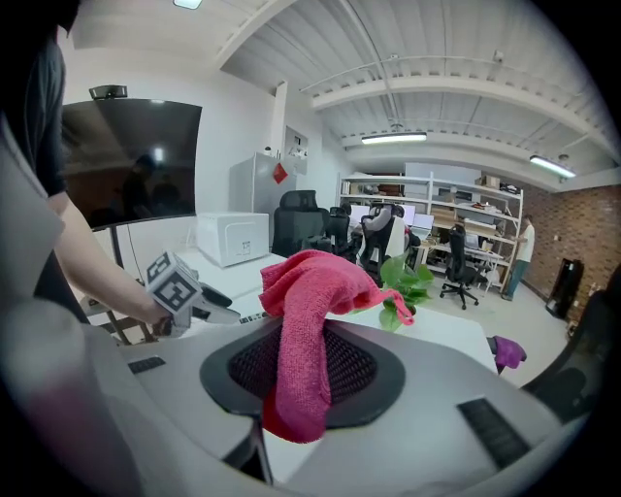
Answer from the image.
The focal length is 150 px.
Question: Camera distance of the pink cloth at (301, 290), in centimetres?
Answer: That's 9.6 cm.

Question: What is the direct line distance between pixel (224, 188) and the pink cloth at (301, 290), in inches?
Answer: 68.5 in

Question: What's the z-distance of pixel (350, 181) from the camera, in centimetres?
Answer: That's 313.5 cm.

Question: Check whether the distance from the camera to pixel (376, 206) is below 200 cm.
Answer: Yes

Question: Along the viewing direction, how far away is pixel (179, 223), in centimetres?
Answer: Roughly 111.9 cm from the viewpoint.

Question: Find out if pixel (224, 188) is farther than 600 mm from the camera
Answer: Yes

